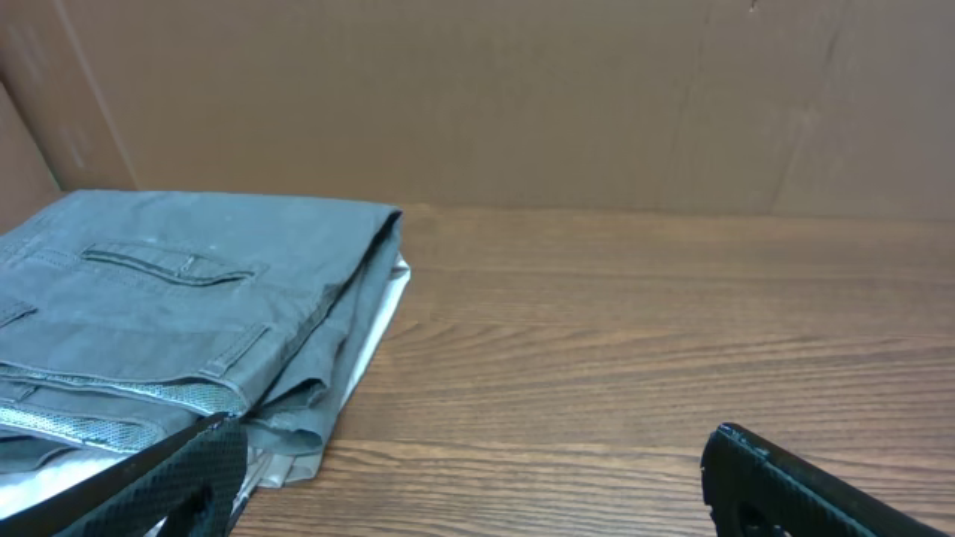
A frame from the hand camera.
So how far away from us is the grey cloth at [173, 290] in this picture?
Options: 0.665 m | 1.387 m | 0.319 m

0.319 m

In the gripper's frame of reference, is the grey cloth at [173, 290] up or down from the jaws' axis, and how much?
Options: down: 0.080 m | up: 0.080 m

down: 0.080 m

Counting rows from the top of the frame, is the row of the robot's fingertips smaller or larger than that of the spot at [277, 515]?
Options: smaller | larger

smaller

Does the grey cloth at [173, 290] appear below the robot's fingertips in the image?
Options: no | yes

no

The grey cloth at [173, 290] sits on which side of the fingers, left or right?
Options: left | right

left

